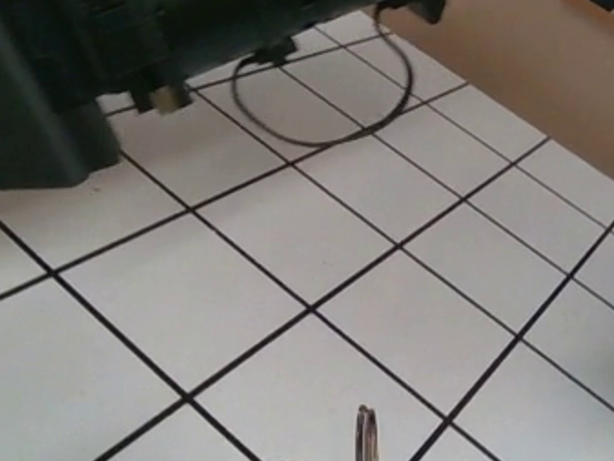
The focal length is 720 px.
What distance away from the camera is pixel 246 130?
53.7 cm

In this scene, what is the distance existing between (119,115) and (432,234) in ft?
0.756

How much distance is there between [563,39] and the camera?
2.383 ft

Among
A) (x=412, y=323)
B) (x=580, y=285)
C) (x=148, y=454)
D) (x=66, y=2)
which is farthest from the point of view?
(x=580, y=285)

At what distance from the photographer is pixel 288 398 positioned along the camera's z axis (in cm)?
36.4

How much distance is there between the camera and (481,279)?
0.490m

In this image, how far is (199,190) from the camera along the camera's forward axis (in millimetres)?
468

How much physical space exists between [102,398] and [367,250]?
0.671 feet

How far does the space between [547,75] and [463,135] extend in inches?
6.75

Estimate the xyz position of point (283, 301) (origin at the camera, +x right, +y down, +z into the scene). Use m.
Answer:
(-0.013, 0.041, 0.414)

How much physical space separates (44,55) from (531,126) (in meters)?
0.578

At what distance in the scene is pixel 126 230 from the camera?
420mm

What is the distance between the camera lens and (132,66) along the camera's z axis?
0.222m

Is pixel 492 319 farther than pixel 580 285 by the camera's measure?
No

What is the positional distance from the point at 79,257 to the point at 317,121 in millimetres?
248

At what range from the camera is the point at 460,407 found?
15.50 inches

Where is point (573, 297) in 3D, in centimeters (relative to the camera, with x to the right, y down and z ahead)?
(19.2, 4.9, 50.6)

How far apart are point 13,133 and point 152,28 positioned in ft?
0.166

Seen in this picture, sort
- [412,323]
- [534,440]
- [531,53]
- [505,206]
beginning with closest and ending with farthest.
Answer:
[534,440], [412,323], [505,206], [531,53]

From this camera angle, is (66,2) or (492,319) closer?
(66,2)

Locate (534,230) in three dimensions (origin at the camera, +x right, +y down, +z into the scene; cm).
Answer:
(18.0, 0.0, 55.9)

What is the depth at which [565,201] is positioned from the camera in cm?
61.2
